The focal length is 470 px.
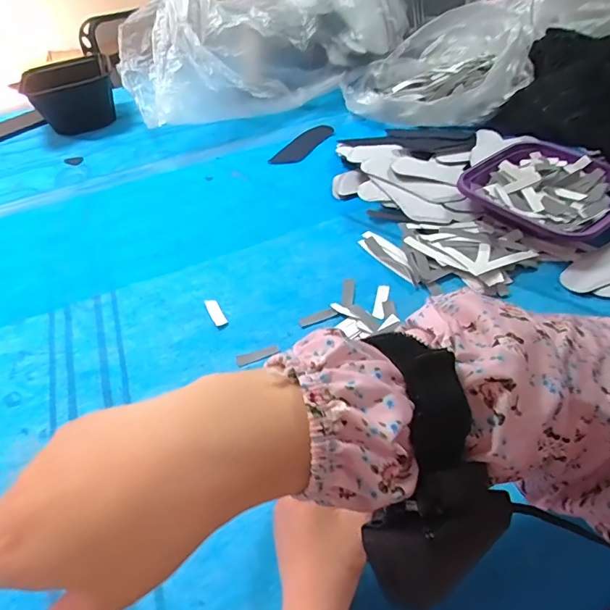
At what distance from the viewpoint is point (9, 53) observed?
229.5cm

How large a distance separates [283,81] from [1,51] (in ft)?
7.327

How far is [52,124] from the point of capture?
2.800 ft

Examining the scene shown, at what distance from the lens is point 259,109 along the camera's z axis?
80.4cm

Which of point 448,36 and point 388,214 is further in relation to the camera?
point 448,36

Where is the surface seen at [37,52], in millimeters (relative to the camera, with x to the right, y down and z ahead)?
(-1324, -1249, 2318)

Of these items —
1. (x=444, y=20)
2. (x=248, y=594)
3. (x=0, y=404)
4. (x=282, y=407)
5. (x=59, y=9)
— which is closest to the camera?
(x=282, y=407)

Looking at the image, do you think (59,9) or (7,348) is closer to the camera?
(7,348)

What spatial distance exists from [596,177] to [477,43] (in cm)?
31.0

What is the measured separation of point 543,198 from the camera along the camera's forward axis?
0.530 metres

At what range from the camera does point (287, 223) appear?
643 mm

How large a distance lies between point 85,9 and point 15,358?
93.29 inches

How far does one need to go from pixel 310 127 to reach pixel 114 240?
36.5cm

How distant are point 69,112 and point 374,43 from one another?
21.35 inches

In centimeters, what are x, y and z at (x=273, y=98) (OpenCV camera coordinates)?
(-5.4, -35.2, 79.8)

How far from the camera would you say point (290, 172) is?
71.8 centimetres

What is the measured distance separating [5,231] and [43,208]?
64 mm

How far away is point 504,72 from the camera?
622 mm

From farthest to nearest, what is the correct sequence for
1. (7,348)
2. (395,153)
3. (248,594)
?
1. (395,153)
2. (7,348)
3. (248,594)

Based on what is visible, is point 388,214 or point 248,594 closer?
point 248,594

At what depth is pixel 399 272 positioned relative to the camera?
1.771 ft

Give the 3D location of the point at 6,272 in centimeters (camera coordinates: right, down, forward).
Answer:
(-38.8, -4.3, 61.0)

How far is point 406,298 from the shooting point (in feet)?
1.685
